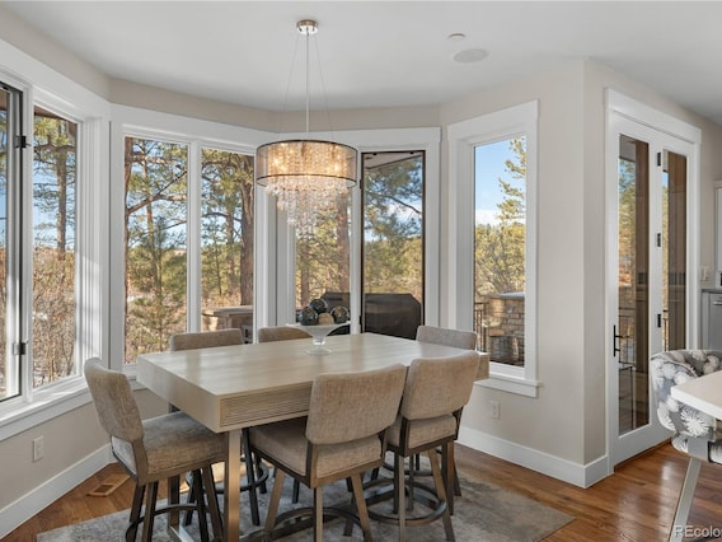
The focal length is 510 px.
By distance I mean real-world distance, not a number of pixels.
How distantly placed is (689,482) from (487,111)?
2.69m

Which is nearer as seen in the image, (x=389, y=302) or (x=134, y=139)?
(x=134, y=139)

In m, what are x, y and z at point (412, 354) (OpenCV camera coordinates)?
(0.29, 0.47, 2.89)

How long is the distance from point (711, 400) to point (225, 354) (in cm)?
220

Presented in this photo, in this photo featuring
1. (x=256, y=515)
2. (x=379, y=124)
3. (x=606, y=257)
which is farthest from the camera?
(x=379, y=124)

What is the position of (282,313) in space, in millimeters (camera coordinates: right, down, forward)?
(-677, 368, 4392)

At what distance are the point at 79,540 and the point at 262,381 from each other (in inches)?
51.9

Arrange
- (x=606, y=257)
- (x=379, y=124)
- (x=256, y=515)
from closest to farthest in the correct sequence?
(x=256, y=515) < (x=606, y=257) < (x=379, y=124)

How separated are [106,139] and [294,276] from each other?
70.7 inches

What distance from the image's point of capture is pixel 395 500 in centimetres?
261

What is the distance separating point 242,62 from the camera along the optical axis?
3311 millimetres

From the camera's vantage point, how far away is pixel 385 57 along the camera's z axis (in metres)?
3.25

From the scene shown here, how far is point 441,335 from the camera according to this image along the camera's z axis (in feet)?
11.0

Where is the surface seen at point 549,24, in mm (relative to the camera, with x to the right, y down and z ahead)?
(1023, -1335, 2790)

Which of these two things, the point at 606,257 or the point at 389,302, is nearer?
the point at 606,257

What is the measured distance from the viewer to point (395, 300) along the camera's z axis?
14.4 ft

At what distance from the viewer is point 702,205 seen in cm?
452

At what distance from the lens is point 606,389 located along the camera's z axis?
343 cm

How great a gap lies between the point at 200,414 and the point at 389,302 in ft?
8.46

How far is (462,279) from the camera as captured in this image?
13.4 ft

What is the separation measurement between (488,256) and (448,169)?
775mm

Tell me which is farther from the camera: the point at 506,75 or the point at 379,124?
the point at 379,124

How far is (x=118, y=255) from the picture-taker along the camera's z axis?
3.58 m
